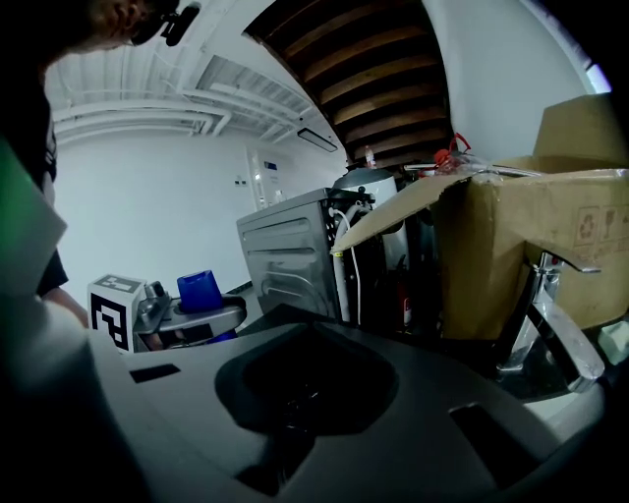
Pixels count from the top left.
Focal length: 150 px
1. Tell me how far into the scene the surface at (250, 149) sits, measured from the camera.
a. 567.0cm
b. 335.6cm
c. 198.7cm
c.
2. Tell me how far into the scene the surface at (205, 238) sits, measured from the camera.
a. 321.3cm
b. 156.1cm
b.
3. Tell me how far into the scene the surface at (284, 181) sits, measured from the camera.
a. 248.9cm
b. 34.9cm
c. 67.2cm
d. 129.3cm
a.
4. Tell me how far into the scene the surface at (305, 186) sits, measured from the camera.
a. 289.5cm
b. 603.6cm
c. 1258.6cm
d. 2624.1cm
a.
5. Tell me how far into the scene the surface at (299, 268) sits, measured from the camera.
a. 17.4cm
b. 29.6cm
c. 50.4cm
c.
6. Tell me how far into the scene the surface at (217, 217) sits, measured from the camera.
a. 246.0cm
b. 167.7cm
b.
